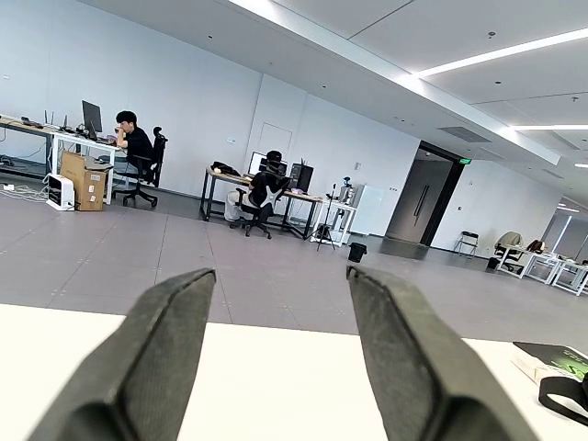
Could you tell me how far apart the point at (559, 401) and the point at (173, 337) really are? That's roughly 0.562 m.
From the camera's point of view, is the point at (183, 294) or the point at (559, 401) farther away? The point at (559, 401) is farther.
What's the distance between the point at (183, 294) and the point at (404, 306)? Around 0.057 m.
